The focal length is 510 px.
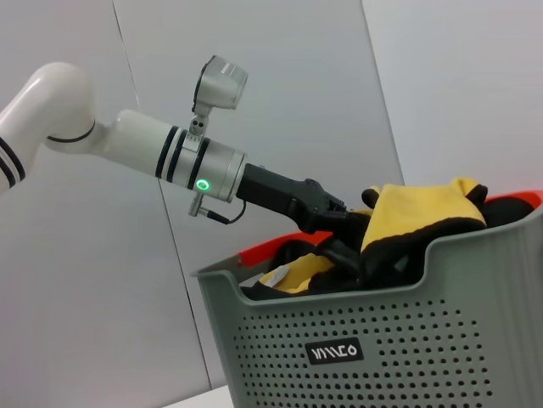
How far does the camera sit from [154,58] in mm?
752

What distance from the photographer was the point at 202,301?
77.6 cm

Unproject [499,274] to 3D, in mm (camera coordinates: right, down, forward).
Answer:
(177, 56, 413)

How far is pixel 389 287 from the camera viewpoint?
0.45 m

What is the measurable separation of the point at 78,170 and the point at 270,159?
0.922ft

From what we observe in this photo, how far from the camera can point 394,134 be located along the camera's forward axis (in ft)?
2.80

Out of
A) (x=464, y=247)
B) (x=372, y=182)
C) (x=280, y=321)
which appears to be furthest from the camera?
(x=372, y=182)

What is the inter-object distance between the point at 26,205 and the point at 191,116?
0.26m

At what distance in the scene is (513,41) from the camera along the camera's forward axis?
61.0 cm

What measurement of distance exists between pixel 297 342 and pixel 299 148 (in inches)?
15.31

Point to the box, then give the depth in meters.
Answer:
[424,339], 0.443 meters

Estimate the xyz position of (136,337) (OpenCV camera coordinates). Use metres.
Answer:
(-0.205, 0.191, 0.751)

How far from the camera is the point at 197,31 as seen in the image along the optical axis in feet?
2.52

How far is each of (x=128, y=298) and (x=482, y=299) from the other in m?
0.51

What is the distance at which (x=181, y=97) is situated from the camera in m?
0.77

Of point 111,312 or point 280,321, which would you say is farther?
point 111,312

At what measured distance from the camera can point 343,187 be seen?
2.764ft

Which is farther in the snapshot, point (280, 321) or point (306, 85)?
point (306, 85)
